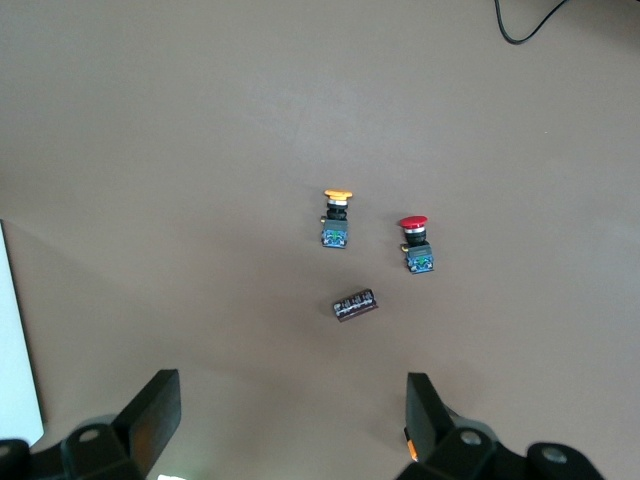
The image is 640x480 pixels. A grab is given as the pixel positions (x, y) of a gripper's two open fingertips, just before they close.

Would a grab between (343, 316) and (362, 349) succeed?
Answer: No

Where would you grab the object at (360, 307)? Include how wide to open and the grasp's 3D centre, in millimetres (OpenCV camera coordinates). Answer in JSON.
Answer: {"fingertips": [[347, 288], [361, 317]], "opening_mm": 50, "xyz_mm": [48, 92, 581]}

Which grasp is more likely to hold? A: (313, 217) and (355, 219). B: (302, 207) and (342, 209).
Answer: A

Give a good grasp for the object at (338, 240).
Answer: [[315, 216], [354, 219]]

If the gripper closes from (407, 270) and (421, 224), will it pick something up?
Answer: No

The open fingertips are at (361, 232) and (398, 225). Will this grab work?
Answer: No

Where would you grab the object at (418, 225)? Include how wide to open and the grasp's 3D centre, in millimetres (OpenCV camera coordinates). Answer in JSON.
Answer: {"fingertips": [[393, 248], [433, 239]], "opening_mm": 59, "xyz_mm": [133, 4, 566]}

